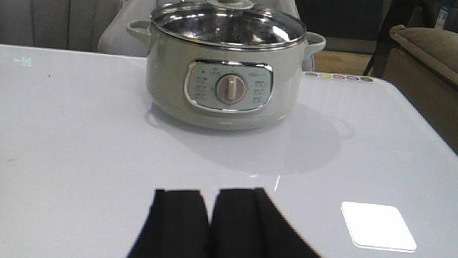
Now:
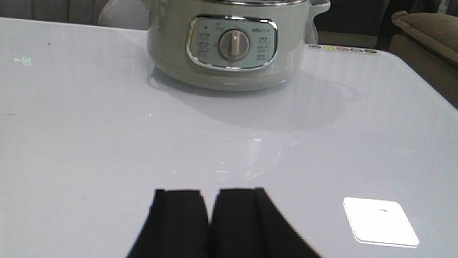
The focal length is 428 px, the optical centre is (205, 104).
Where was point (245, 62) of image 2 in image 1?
[242, 104]
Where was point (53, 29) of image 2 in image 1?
[53, 57]
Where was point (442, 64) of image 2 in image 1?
[439, 81]
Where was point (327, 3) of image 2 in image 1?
[323, 41]
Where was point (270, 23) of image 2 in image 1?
[265, 67]
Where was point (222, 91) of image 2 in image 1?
[219, 129]
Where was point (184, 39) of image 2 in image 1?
[181, 82]
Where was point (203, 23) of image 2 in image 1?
[200, 68]
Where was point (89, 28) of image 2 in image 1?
[89, 55]
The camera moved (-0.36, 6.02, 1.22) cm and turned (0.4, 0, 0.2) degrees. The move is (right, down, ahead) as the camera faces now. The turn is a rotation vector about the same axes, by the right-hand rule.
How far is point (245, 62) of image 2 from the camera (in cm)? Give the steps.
In image 1: (242, 104)
Lens distortion: small
Without the rotation = (242, 104) rotated by (-0.4, 0, -0.2) degrees = (242, 107)
Parallax in y = 107 − 62 = 45 px
Pixels from centre = 107 − 104 = 3 px
Depth = (focal length × move down − pixels from centre × move ahead) ÷ parallax = (428 × 6.02 − 3 × 1.22) ÷ 45 = (2576.56 − 3.66) ÷ 45 = 2572.9 ÷ 45 = 57.2 cm
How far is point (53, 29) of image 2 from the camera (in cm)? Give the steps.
In image 1: (53, 57)
Lens distortion: small
Without the rotation = (53, 57) rotated by (-0.4, 0, -0.2) degrees = (53, 61)
Parallax in y = 61 − 29 = 32 px
Pixels from centre = 61 − 104 = -43 px
Depth = (focal length × move down − pixels from centre × move ahead) ÷ parallax = (428 × 6.02 − (-43) × 1.22) ÷ 32 = (2576.56 − (-52.46)) ÷ 32 = 2629.02 ÷ 32 = 82.2 cm
